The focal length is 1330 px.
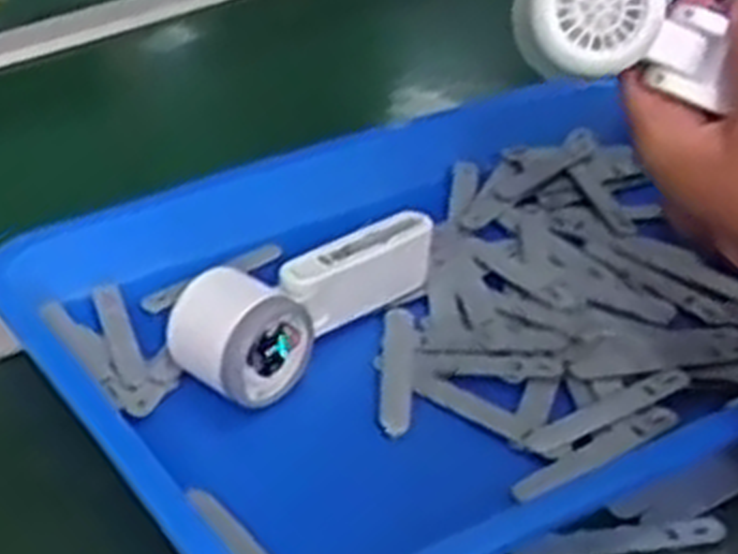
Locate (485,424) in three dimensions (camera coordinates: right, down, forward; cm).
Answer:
(5.7, 7.4, 67.9)

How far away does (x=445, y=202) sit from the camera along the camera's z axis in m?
0.862

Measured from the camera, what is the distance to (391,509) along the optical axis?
24.66 inches

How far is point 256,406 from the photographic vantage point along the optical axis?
0.670m

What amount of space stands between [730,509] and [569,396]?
0.325ft

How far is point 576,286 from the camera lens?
0.771 metres

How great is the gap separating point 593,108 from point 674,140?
258 millimetres

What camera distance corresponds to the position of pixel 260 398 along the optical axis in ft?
2.201

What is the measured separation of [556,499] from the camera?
0.631 metres

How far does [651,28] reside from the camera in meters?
0.622

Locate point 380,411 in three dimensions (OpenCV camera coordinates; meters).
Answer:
(0.005, 0.069, 0.685)

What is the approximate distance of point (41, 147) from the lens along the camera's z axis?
1873 mm

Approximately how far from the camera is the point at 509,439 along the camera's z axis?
66.4cm

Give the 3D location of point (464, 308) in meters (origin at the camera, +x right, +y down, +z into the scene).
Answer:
(0.051, 0.018, 0.748)
